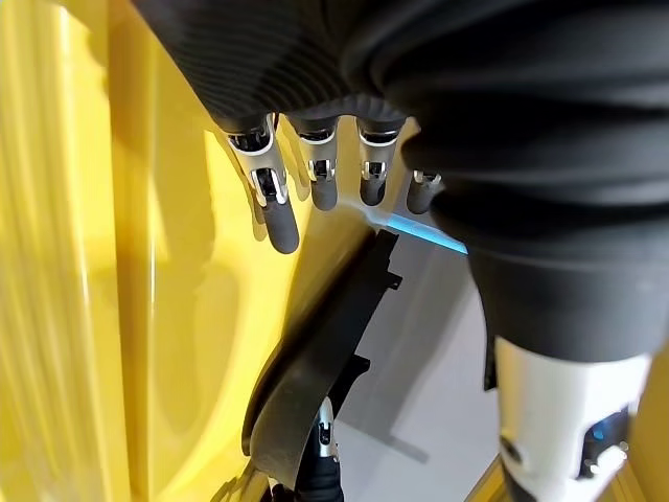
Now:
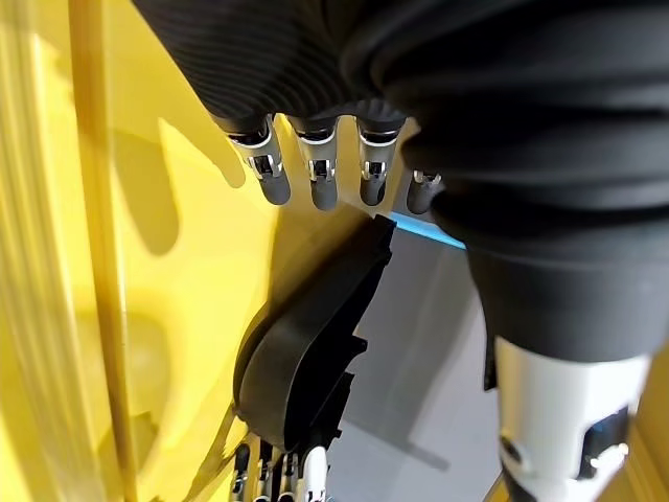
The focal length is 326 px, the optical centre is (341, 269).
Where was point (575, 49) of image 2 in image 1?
on the gripper
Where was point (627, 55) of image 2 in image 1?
on the gripper
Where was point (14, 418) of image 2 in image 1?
out of view
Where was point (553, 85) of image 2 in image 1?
on the gripper
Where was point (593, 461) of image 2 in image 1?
on the gripper
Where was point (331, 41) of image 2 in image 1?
on the gripper
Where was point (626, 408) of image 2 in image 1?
on the gripper
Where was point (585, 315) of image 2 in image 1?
on the gripper
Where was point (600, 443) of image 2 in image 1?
on the gripper
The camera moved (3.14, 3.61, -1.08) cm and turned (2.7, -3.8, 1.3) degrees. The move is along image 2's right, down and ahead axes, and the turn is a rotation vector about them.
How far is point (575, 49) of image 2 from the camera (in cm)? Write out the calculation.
In image 1: it moves with the camera, so can't triangulate
Depth by eye ≈ 3.9 cm
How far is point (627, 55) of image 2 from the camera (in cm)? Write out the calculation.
In image 1: it moves with the camera, so can't triangulate
Depth by eye ≈ 3.7 cm
